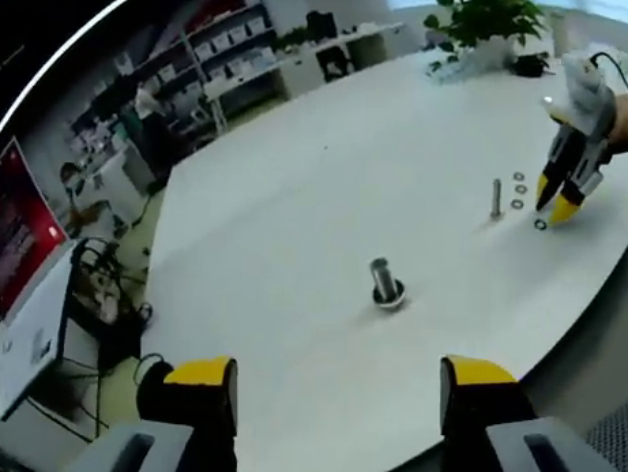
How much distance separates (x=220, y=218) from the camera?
613 millimetres

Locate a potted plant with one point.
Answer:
[487,3]

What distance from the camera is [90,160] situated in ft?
11.536

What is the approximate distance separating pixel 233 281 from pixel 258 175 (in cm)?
33.5

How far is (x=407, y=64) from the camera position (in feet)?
3.417

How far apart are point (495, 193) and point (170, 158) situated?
4.886 m

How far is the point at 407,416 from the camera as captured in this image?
8.69 inches

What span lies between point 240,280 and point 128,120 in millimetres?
4623

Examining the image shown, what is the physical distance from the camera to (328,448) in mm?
225

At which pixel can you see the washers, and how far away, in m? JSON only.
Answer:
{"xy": [521, 190], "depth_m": 0.349}

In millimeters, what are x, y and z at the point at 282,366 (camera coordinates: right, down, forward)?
(-38, 151, 311)

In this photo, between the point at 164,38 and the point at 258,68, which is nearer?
the point at 258,68

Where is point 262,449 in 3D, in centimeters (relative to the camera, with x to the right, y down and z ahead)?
(-5.9, 22.6, 24.3)

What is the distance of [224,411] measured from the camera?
75mm

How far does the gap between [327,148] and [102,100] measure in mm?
4631

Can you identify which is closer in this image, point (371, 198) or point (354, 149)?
point (371, 198)

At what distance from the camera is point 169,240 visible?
644mm

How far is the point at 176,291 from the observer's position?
489 millimetres

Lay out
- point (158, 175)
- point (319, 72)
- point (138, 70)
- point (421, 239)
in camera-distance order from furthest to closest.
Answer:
point (138, 70) → point (158, 175) → point (319, 72) → point (421, 239)
